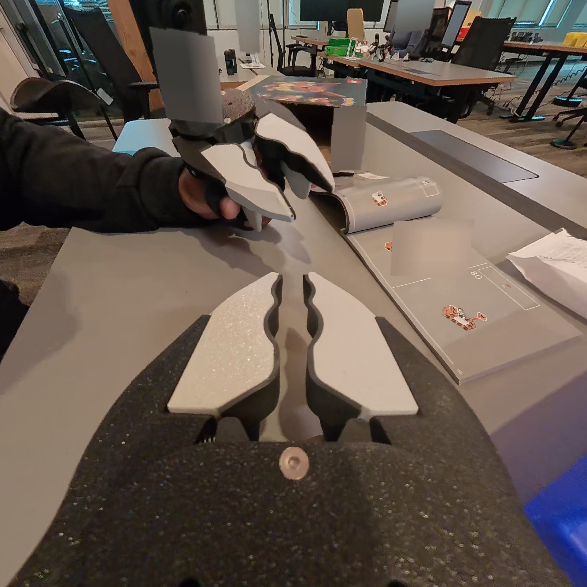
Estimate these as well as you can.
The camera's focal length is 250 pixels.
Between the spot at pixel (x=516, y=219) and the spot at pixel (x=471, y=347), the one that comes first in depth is the spot at pixel (x=471, y=347).
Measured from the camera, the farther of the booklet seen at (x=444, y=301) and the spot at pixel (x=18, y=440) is the booklet seen at (x=444, y=301).
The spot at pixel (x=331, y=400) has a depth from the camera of 2.7 inches.
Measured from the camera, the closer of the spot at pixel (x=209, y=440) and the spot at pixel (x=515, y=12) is the spot at pixel (x=209, y=440).
